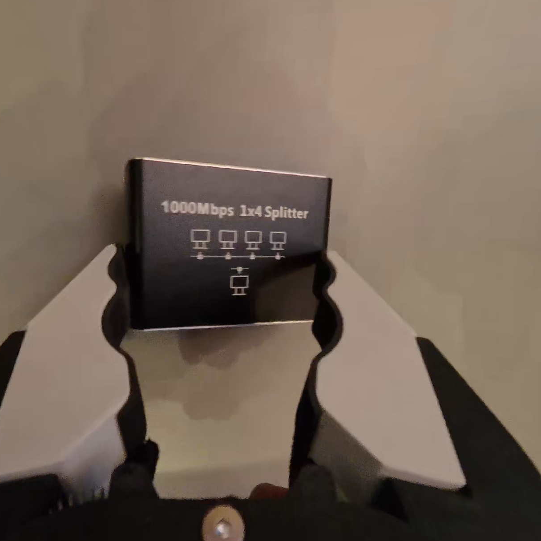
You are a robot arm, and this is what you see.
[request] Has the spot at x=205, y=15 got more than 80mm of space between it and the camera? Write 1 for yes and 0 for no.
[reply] 1
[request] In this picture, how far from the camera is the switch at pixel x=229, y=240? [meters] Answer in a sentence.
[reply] In camera coordinates, the switch at pixel x=229, y=240 has a depth of 0.13m.
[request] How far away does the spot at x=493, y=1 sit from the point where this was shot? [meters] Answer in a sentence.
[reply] In this image, the depth of the spot at x=493, y=1 is roughly 0.20m.
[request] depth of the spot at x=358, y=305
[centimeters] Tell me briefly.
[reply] The spot at x=358, y=305 appears at a camera distance of 10cm.
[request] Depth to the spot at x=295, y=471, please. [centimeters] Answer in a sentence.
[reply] The range from the camera to the spot at x=295, y=471 is 19cm.
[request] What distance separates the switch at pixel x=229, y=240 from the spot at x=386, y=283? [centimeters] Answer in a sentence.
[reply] The switch at pixel x=229, y=240 and the spot at x=386, y=283 are 10cm apart.
